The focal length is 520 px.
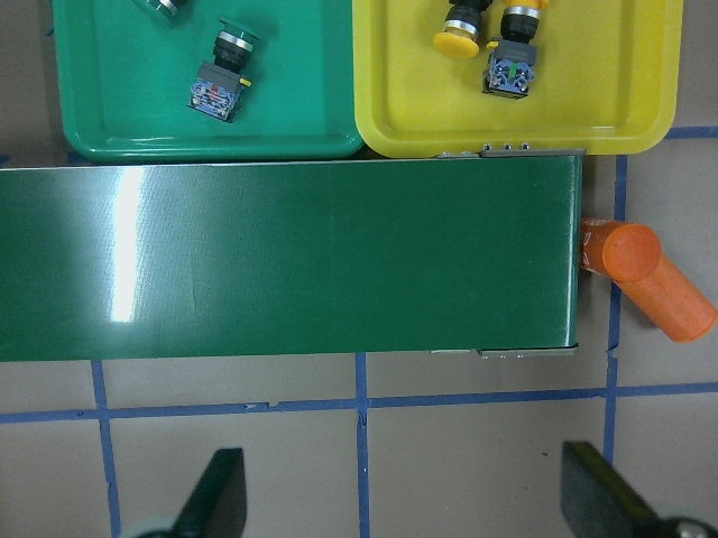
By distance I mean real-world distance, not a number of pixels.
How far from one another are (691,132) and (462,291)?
0.850 ft

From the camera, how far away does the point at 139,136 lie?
0.45m

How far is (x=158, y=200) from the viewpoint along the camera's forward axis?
39.1cm

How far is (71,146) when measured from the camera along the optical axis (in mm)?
428

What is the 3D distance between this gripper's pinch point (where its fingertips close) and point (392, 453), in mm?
365

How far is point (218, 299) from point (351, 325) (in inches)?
4.13

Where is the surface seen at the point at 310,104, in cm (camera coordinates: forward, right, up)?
(44.8, -4.4, 14.1)

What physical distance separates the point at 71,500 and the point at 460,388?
0.40 meters

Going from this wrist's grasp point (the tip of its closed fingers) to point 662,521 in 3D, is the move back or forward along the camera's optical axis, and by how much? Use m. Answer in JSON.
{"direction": "back", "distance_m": 0.052}

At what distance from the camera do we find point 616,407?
0.50m

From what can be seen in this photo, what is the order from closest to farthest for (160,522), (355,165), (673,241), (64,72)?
(355,165) < (64,72) < (673,241) < (160,522)

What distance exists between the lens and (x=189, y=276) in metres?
0.40

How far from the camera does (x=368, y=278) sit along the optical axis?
15.80 inches

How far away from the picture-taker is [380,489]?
1.674 ft

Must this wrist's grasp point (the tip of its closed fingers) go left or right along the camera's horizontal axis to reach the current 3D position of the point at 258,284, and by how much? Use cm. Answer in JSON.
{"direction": "left", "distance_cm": 9.1}

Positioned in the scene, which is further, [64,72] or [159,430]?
[159,430]

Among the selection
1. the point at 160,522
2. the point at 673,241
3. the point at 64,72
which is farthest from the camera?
the point at 160,522

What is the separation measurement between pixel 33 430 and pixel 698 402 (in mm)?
639

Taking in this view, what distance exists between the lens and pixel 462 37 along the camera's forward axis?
407 millimetres

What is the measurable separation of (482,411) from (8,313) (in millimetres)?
413

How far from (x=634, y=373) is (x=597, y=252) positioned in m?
0.16

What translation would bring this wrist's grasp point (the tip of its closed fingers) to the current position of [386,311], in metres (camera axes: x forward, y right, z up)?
(0.245, 0.008, 0.025)

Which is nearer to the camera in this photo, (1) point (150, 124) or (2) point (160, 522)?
(1) point (150, 124)

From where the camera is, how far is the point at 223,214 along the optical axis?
0.39 m

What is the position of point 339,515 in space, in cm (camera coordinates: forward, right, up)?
(51.4, -2.2, -24.3)

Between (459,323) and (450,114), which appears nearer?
(459,323)

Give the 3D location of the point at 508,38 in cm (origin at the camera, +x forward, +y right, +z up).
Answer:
(41.9, 11.8, 18.5)
